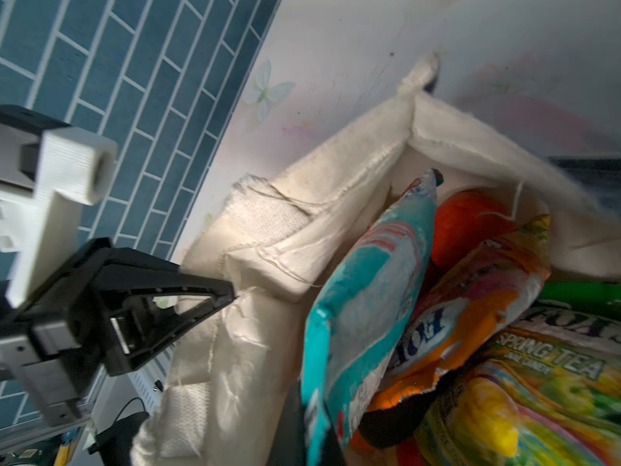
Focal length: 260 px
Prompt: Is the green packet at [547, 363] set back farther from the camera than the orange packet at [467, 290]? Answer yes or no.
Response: no

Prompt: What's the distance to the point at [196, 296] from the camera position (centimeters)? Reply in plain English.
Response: The point at [196, 296] has a depth from the camera of 18.0 cm.

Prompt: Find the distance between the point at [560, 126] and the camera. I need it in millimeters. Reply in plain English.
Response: The point at [560, 126] sits 286 mm from the camera.

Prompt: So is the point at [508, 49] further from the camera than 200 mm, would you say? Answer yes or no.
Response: yes

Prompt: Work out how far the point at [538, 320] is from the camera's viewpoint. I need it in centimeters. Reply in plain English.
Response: Along the camera's viewing axis, the point at [538, 320] is 17.8 cm out.

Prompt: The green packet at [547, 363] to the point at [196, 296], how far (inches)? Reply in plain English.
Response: From the green packet at [547, 363] to the point at [196, 296] it is 8.4 in.

